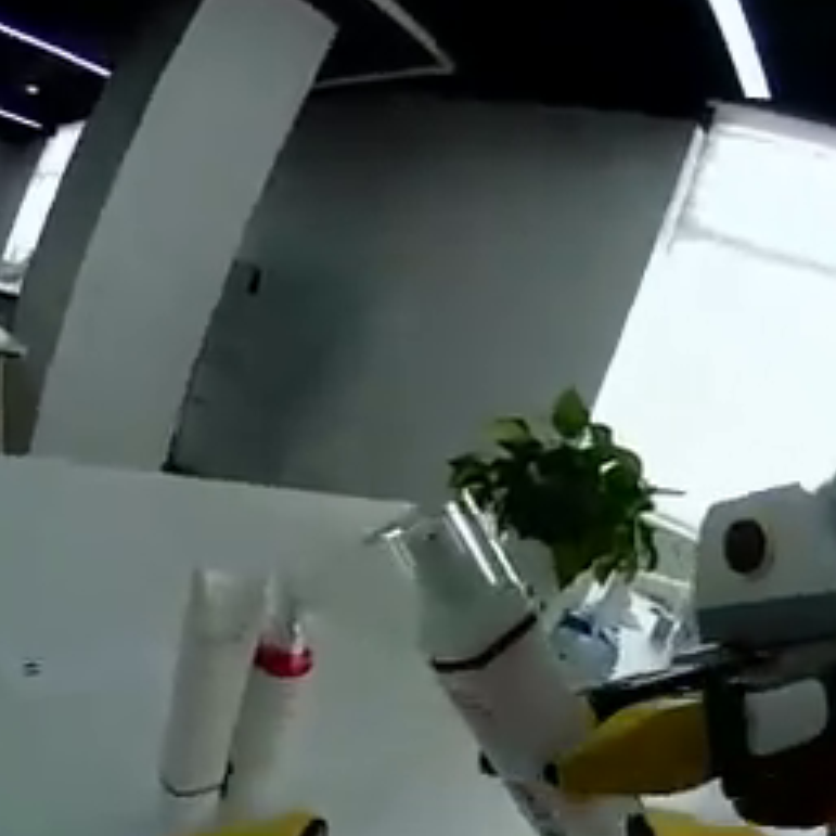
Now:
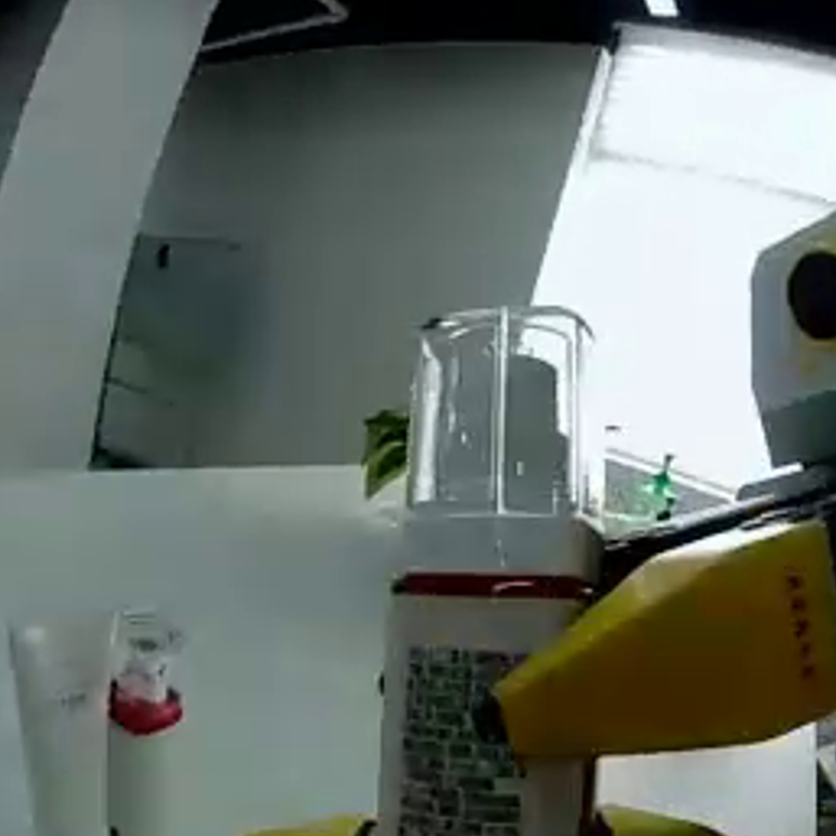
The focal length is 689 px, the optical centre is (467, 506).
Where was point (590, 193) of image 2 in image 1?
[676, 267]
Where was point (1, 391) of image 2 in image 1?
[88, 390]
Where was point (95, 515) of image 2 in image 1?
[201, 515]
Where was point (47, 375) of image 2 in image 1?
[134, 381]
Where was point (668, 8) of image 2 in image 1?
[762, 91]
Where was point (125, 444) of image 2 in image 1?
[194, 458]
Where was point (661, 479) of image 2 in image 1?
hidden
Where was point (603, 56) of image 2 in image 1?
[697, 134]
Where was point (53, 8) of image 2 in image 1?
[175, 28]
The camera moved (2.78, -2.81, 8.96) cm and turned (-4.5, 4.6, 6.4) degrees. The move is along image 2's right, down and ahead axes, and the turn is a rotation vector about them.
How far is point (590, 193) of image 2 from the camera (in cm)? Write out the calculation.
Match in image 1: (676, 267)
Lens distortion: too large to triangulate
Depth ≈ 245.4 cm
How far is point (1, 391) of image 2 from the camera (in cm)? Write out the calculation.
Match in image 1: (88, 390)
Lens distortion: too large to triangulate
Depth ≈ 222.0 cm
